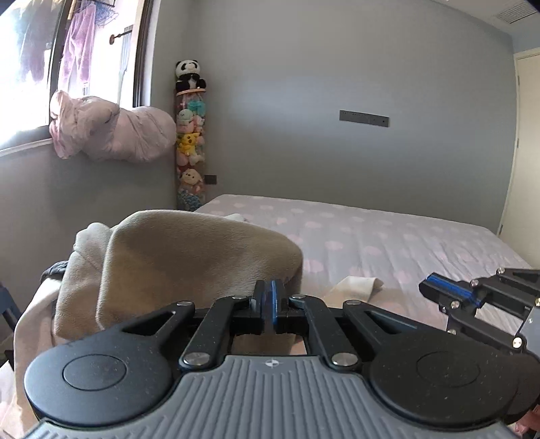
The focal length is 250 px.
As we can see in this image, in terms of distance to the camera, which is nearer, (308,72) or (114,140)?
(114,140)

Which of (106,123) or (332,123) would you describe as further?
(332,123)

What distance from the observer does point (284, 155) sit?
2101mm

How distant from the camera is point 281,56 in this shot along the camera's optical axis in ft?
5.904

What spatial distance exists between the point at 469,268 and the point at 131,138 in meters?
1.907

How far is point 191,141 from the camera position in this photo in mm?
2009

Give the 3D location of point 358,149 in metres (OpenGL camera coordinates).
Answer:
(0.736, 0.655, -1.956)

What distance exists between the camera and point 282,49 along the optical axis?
177.3cm

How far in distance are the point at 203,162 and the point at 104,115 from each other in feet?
4.086

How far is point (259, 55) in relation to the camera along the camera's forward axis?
5.984ft

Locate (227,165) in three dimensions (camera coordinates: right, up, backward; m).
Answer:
(-0.385, 0.560, -2.236)

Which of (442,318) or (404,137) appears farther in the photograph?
(404,137)

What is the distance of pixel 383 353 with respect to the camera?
0.064 meters

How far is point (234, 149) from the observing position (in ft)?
7.119

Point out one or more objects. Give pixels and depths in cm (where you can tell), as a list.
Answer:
- pink spotted bed sheet [405,236]: 99.4 cm
- tall clear tube [191,152]
- small white cloth [358,284]
- panda toy [189,76]: 183.1 cm
- bunched garment [189,257]
- dark garment [54,268]

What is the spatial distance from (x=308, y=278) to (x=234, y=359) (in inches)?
25.71

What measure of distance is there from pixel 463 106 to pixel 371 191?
4.147 feet

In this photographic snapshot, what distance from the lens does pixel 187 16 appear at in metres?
1.694
